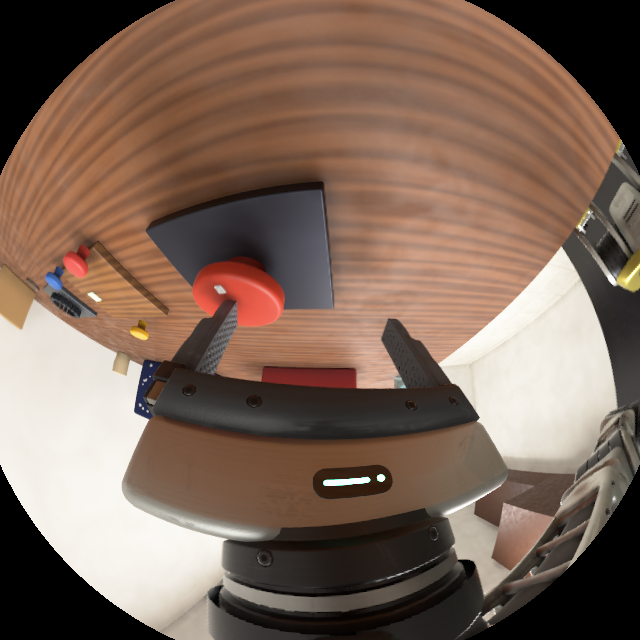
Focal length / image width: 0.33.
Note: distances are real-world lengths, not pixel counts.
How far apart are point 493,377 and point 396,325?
4.230m

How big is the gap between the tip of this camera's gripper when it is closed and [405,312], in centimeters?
13.7

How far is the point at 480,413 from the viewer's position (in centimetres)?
305.9

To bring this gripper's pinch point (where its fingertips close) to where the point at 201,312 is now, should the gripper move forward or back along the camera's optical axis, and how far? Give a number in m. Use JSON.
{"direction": "forward", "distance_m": 0.106}

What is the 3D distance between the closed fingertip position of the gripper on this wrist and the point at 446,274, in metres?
0.132

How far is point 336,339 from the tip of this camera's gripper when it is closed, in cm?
17.1

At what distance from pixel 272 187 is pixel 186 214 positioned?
0.202 feet

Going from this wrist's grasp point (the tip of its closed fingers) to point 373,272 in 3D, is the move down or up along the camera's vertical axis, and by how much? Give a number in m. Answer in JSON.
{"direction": "up", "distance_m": 0.043}

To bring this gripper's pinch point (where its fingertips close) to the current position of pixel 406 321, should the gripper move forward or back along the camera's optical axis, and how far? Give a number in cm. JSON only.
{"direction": "forward", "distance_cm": 10.5}

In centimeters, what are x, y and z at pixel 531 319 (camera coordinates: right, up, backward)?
(294.5, 0.7, -189.5)

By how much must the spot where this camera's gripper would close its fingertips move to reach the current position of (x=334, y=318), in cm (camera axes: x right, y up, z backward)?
(2.2, 0.3, -10.6)

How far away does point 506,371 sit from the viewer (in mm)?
2488

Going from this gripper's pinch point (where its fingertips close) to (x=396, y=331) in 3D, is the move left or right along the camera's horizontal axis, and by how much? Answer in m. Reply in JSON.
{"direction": "right", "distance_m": 0.058}

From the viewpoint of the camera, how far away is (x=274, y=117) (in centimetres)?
7.0

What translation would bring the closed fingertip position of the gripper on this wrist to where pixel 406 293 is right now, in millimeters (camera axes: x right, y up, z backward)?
(93, 28, -51)

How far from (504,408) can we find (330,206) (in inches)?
162.90

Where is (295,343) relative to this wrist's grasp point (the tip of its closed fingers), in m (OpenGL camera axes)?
(-0.035, -0.037, -0.189)

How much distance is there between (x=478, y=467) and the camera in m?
0.039

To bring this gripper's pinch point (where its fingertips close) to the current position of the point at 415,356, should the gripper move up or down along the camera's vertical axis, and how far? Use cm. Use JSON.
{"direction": "down", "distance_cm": 2.0}

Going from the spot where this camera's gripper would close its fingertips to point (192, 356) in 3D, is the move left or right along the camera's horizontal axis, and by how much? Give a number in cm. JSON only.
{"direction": "left", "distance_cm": 5.2}
